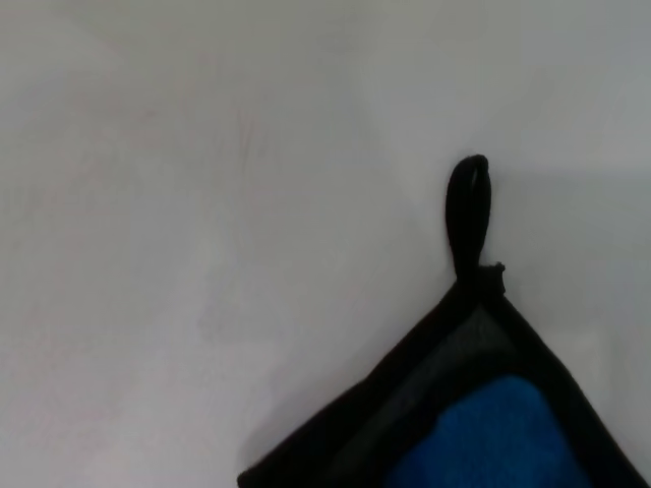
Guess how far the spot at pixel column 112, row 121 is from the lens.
It's about 20.4 centimetres away.
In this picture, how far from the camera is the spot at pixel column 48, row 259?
Looks like 19.5 centimetres.
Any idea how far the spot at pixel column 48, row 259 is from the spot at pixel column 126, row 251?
It comes to 2.4 centimetres.
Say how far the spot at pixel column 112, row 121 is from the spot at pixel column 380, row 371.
Approximately 12.0 centimetres.
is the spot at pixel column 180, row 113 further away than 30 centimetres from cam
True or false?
false
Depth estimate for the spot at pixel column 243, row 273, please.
About 20.0 centimetres.
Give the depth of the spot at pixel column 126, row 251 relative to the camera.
Approximately 19.8 centimetres.
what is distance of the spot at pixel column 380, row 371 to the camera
Close to 19.8 centimetres.
